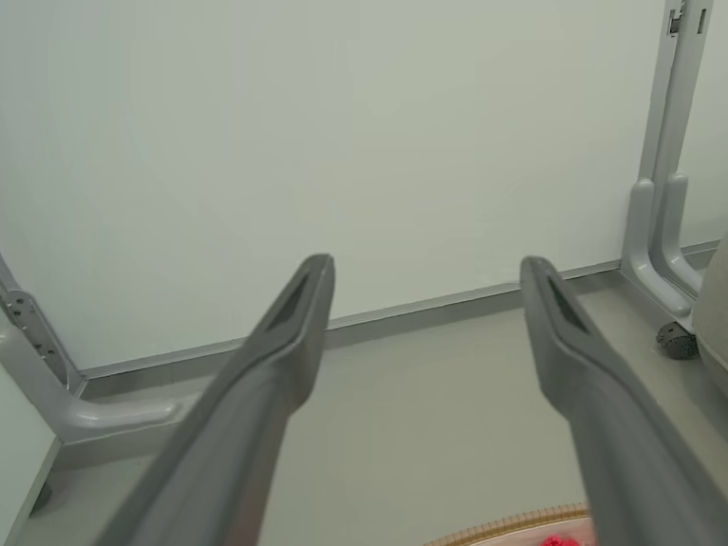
- Which is nearer in depth, point (384, 394) or point (310, 61)?
- point (310, 61)
- Along the viewing direction, how far away is point (357, 231)?
- 689 millimetres
- Check: point (420, 265) nearer than 1500 millimetres to camera? Answer yes or no.
- yes
- what depth is point (545, 158) at
- 670 millimetres
- Estimate the real-world distance between point (545, 158) and point (420, 265).
- 252 millimetres
- Estimate the real-world distance between point (384, 394) and point (105, 70).
- 555 millimetres
- Tell me how far into the scene point (157, 158) sits, measured from the camera.
- 594 millimetres
- Work out how far point (105, 70) is from the camera's viewpoint.
- 535 millimetres
